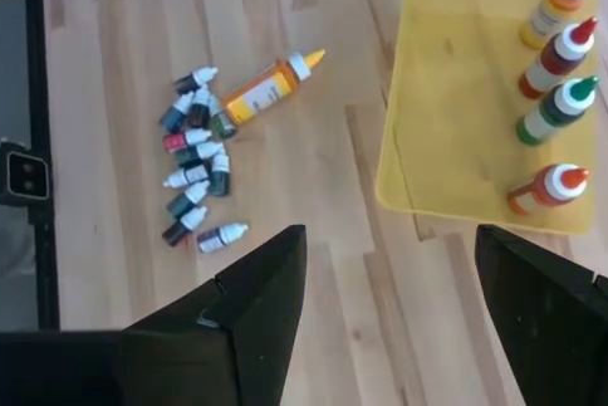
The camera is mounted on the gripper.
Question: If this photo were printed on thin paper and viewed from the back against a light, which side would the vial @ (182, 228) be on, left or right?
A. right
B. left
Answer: A. right

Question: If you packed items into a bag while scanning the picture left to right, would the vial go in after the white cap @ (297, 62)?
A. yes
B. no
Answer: B. no

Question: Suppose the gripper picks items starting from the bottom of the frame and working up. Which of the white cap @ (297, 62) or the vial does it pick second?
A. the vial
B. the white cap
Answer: B. the white cap

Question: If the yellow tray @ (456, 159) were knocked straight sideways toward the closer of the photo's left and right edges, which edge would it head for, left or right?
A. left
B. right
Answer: B. right

